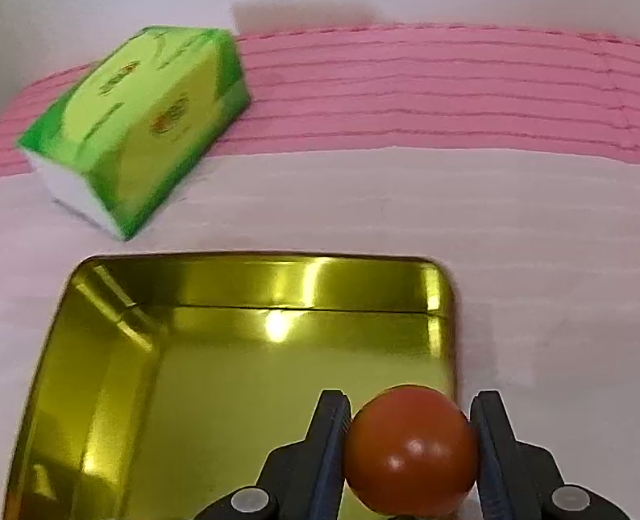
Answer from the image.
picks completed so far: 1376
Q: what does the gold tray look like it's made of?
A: shiny metal
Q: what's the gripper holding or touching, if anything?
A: It's holding a round, shiny reddish object that looks like a tomato.
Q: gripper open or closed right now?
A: partly open, closed around an object
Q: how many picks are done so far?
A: 1376 picks have been completed so far.
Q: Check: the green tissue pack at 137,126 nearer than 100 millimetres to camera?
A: No
